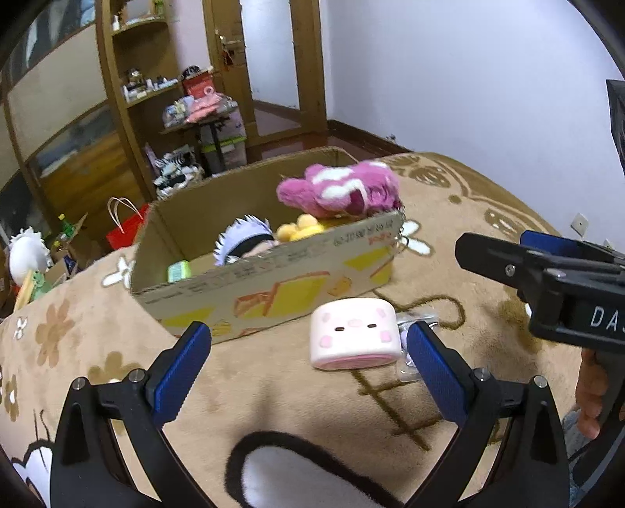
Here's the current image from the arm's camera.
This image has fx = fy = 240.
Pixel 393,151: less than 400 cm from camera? Yes
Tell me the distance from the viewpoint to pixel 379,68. About 121.2 cm from the camera.
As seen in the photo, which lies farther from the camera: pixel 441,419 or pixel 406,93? It would be pixel 406,93.
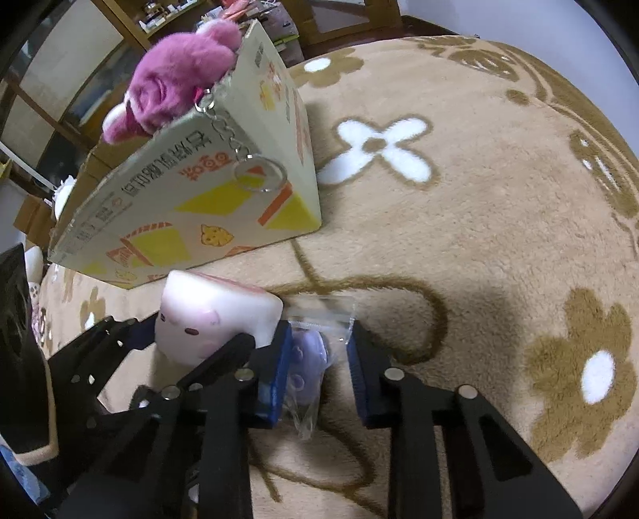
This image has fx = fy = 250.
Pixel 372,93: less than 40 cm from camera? Yes
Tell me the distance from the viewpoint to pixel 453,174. About 13.2 cm from the camera.
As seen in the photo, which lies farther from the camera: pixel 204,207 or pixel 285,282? It would be pixel 285,282.
